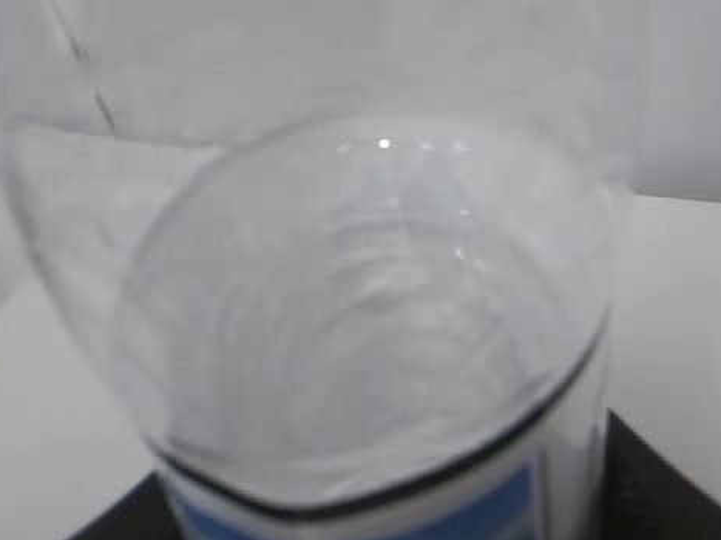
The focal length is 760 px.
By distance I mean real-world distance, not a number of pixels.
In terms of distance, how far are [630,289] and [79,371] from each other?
23.2cm

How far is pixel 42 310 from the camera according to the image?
1.233ft

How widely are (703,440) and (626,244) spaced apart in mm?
97

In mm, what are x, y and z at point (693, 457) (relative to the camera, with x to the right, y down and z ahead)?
(102, 58, 227)

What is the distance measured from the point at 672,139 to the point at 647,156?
1.4cm

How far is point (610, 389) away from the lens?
10.01 inches

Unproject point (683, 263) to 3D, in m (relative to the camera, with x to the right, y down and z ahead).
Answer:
(0.126, -0.003, 0.289)

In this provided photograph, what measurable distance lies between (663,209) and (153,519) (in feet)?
0.920

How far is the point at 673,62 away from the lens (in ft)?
0.962

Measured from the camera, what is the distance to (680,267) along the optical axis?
28.7 centimetres

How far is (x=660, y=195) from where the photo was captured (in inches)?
13.20

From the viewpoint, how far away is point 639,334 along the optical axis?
26.8 centimetres

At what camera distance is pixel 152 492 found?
0.295 ft

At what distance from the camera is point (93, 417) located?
312mm

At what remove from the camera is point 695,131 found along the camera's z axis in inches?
12.10

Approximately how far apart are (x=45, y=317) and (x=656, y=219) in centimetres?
28.3

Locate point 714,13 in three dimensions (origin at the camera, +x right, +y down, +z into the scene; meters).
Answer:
(0.130, -0.095, 0.274)
